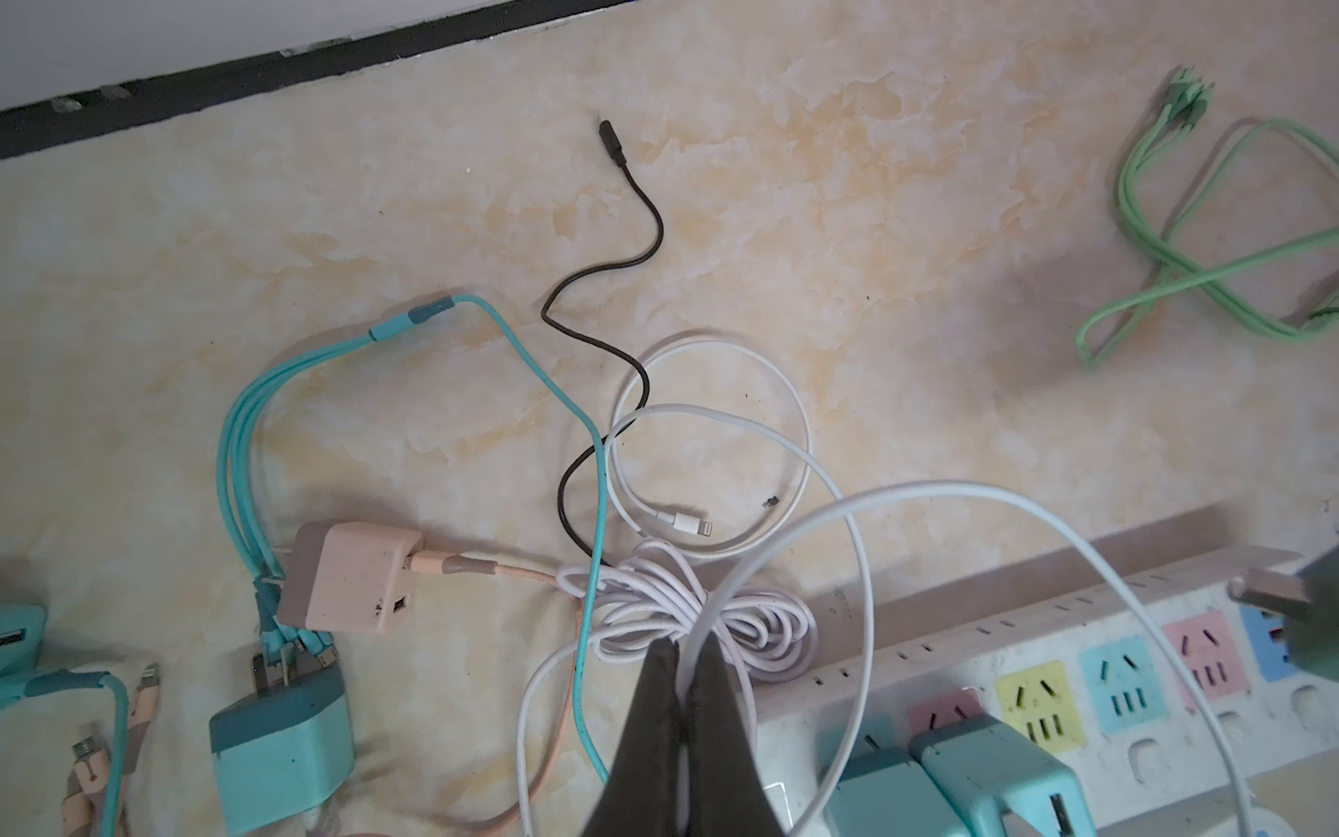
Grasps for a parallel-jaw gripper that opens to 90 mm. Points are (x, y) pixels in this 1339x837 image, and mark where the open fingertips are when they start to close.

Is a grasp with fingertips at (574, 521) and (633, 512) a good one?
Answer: Yes

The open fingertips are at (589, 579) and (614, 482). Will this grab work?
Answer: No

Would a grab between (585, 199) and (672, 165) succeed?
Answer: No

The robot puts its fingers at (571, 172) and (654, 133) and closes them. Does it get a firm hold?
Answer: Yes

